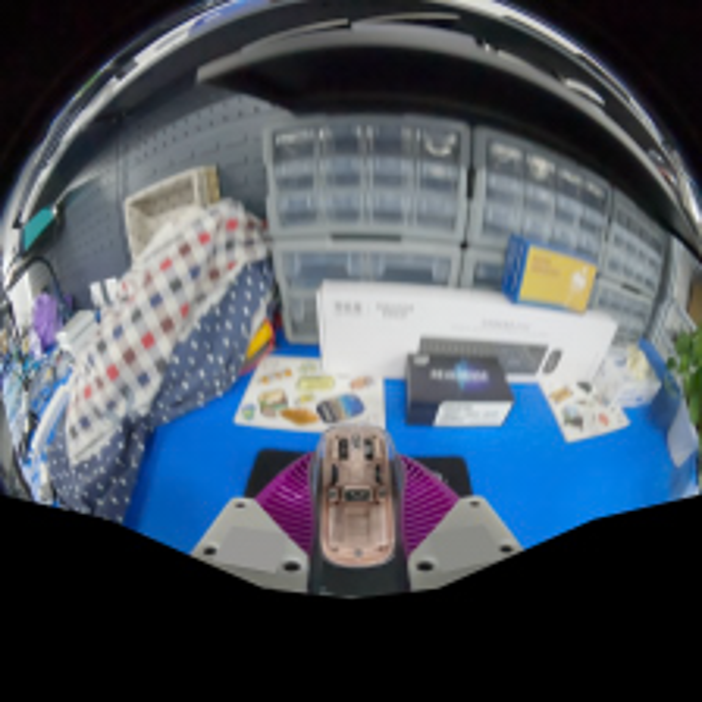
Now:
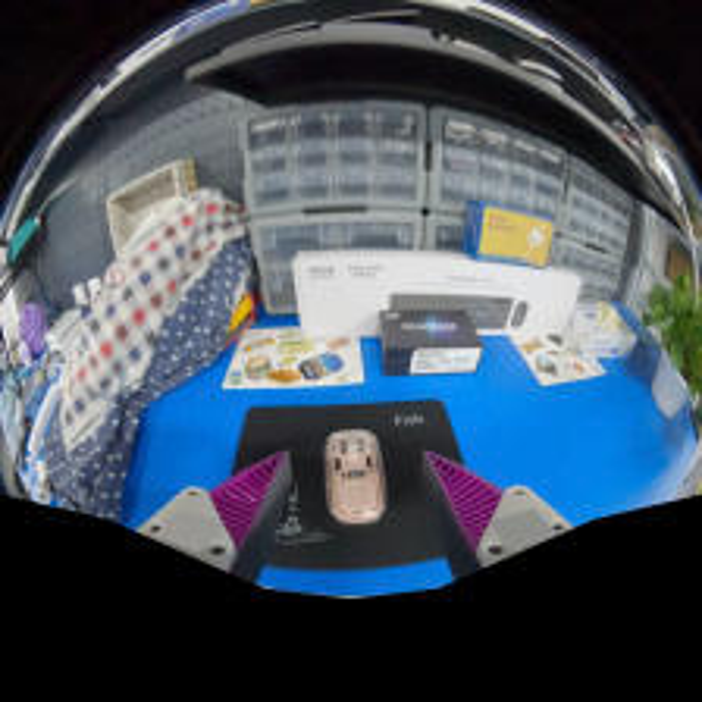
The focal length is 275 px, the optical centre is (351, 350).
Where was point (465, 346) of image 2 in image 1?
[495, 399]
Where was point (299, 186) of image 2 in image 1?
[327, 208]
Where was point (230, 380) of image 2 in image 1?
[243, 414]
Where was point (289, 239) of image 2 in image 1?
[315, 266]
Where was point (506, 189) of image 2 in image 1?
[550, 225]
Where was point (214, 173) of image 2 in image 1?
[238, 183]
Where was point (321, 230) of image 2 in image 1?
[349, 258]
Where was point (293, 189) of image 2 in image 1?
[320, 211]
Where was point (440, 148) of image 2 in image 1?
[484, 175]
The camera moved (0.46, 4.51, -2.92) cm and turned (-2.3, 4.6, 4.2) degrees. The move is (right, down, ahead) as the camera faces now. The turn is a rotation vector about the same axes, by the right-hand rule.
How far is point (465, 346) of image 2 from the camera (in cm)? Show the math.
Match in image 1: (495, 399)
Lens distortion: too large to triangulate
Estimated depth ≈ 36.4 cm
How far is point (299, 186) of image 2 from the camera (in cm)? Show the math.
Match in image 1: (327, 208)
Lens distortion: too large to triangulate
Estimated depth ≈ 37.2 cm
